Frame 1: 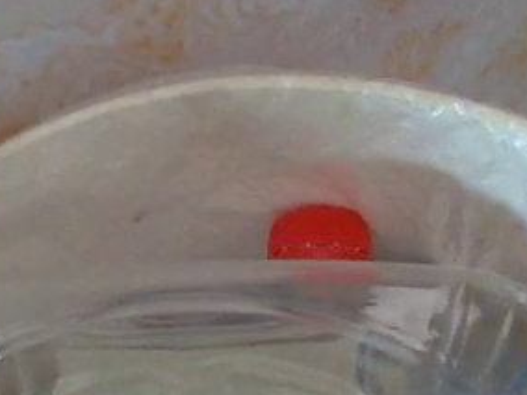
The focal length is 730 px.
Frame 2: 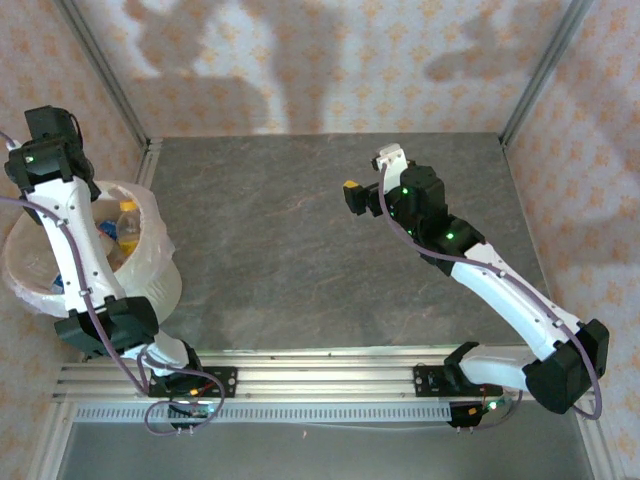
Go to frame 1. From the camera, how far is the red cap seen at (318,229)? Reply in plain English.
Around 20.6 centimetres.

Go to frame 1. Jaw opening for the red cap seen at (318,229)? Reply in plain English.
roughly 1.6 centimetres

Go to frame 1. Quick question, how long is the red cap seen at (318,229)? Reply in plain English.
Approximately 3.0 centimetres.

